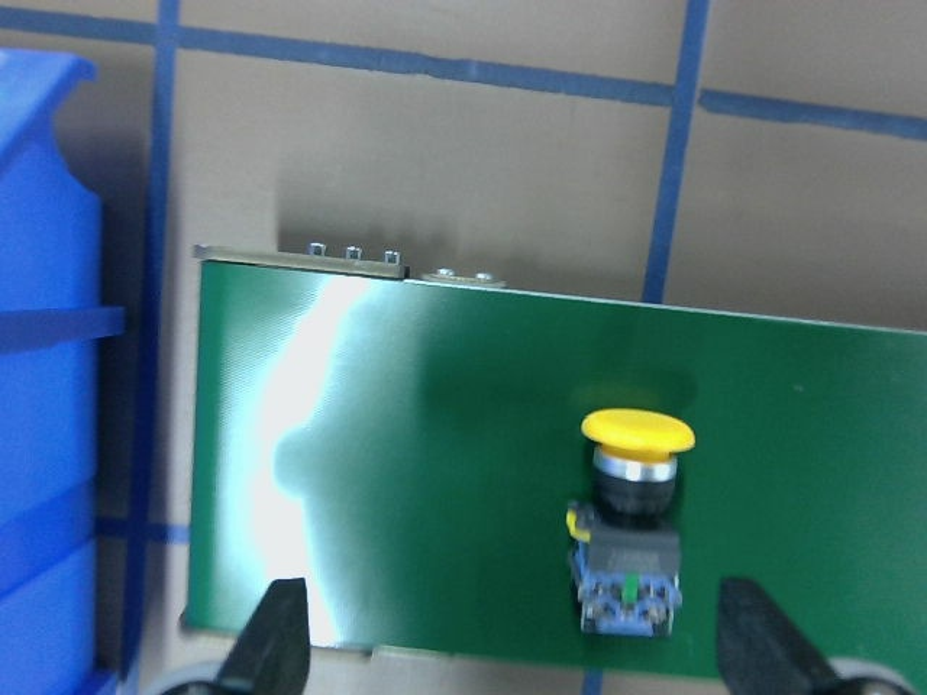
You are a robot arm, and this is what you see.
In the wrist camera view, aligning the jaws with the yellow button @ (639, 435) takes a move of 50 mm right and 16 mm up.
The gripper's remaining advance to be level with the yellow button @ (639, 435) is 89 mm.
